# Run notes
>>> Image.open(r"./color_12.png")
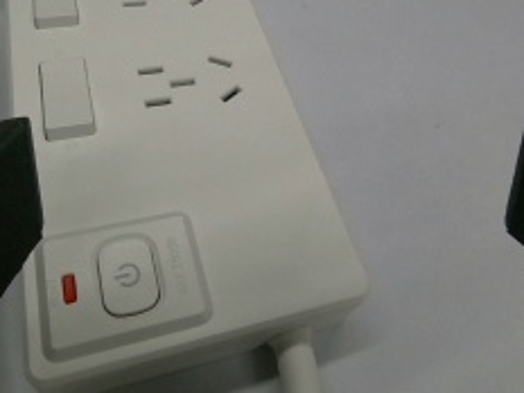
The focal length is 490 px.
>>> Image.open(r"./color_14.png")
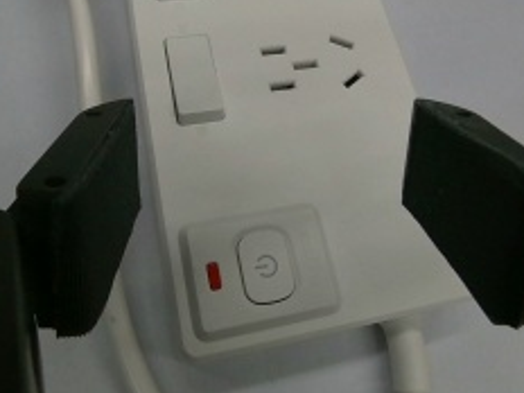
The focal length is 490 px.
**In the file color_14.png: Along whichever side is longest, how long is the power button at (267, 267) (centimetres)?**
1.9 cm

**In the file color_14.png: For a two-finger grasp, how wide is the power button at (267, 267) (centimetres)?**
1.3 cm

